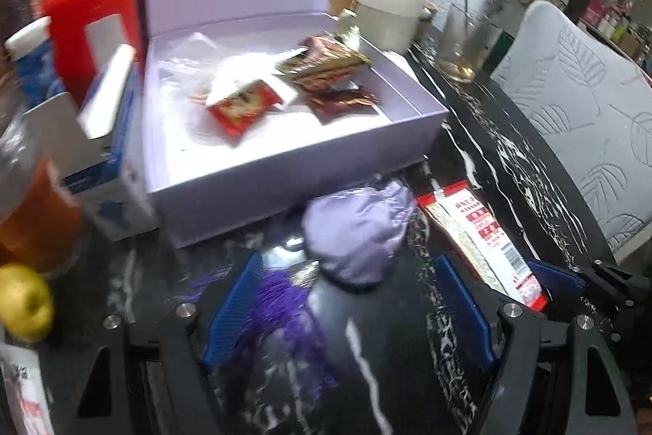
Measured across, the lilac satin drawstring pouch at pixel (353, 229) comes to 6 cm.
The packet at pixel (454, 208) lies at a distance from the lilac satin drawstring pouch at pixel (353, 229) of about 10 cm.
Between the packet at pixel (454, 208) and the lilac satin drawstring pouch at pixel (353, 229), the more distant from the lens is the packet.
